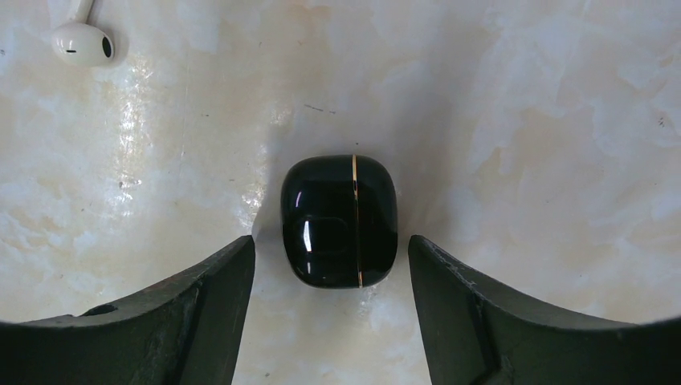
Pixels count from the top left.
### the depth at the spot at (568, 68)?
13.0 cm

### Which sits further from the lens, the spot at (71, 240) or the spot at (415, 74)?
The spot at (71, 240)

### How far apart, point to point, are the spot at (580, 74) and the spot at (415, 74)?
6.2 cm

### Measure how far the spot at (256, 157) and the spot at (380, 287) are from each other.
8.0 cm

### distance from the spot at (659, 264) to the spot at (71, 240)?
26.4 cm

